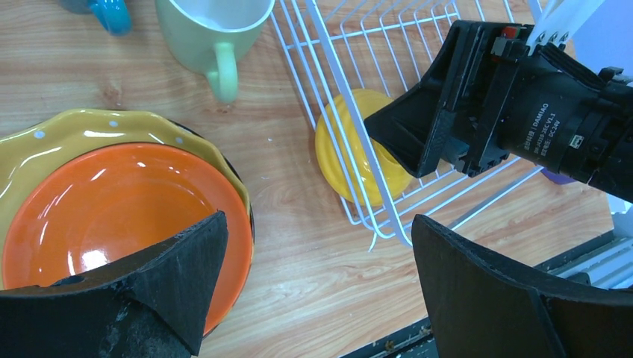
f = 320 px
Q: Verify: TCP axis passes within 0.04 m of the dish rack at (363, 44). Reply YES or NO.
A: NO
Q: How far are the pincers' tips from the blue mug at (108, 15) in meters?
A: 0.195 m
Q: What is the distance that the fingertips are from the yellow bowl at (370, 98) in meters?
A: 0.209 m
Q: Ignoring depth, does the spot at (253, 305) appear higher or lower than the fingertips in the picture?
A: lower
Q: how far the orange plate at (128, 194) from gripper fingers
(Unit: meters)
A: 0.163 m
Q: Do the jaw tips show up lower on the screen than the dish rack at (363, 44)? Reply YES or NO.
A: YES
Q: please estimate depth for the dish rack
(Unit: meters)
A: 0.395 m
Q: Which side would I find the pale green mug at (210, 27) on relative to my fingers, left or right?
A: left
